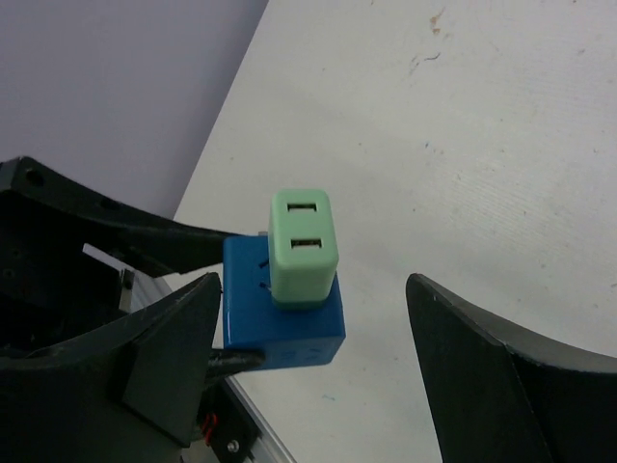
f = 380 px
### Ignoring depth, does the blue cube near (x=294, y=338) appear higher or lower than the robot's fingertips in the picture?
Lower

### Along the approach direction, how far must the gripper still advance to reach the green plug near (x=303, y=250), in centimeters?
Approx. 0.8 centimeters

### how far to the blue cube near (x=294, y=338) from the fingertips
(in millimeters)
Approx. 38 millimeters

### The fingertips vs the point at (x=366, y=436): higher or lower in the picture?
Higher

